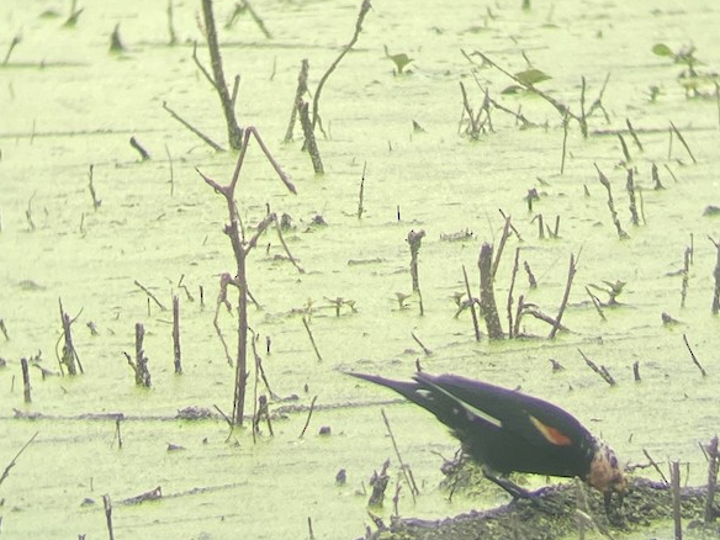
Prompt: What's the grasp width for the red-winged blackbird @ [511, 430]? Tell me briefly.
Response: To fit around the red-winged blackbird @ [511, 430], the fingers should spread 0.06 m.

Prompt: Along the viewing direction, how far away is the submerged debris @ [626, 512]? Tell me briefly.
Response: Looking through the camera, the submerged debris @ [626, 512] is about 2.07 m away.

Prompt: Distance of the dry stick in water @ [239, 261] from the lens? Tell me briefly.
Response: The depth of the dry stick in water @ [239, 261] is 2.10 m.

